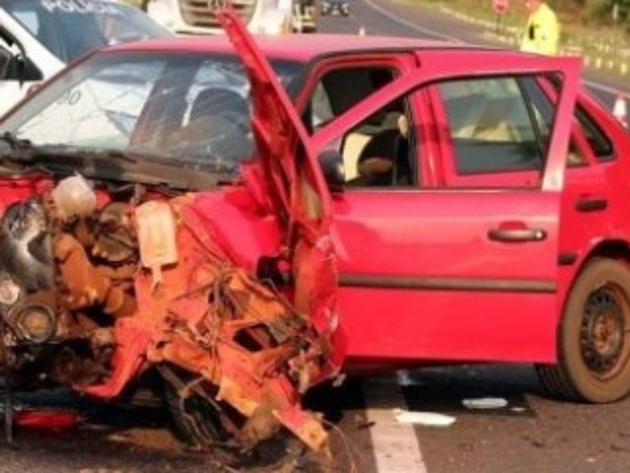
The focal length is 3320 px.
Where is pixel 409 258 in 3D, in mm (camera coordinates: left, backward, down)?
(-368, -12953, 84)

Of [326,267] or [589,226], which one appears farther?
[589,226]

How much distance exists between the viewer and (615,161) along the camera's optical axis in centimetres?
1494

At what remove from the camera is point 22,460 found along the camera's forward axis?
12015 millimetres

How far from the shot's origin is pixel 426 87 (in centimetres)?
1376

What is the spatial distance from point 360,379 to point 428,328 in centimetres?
211

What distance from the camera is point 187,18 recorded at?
170ft

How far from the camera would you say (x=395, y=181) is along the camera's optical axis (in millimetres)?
13561

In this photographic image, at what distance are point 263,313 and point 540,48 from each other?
788 inches

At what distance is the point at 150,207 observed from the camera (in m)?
12.1

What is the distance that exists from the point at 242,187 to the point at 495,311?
4.42 feet

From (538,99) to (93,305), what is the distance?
122 inches

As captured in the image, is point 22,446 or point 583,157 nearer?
point 22,446

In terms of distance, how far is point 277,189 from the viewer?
12189 mm

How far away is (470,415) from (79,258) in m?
2.58

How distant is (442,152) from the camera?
1364 cm

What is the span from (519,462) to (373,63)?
82.2 inches

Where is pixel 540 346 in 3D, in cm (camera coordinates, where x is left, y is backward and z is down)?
(-90, -1325, 44)

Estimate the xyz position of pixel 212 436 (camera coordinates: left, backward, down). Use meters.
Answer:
(0.37, -12.04, 0.73)

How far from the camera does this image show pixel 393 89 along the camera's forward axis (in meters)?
13.5
